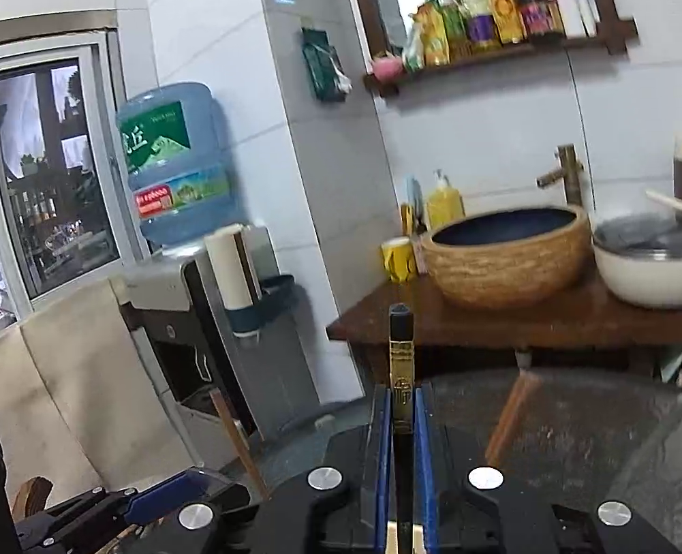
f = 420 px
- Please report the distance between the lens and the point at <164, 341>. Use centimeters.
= 105
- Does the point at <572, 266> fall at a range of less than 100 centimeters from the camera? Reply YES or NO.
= YES.
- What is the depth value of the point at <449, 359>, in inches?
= 42
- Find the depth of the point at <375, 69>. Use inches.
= 42
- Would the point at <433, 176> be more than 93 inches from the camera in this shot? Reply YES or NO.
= NO.
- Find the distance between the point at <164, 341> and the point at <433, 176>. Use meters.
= 0.89
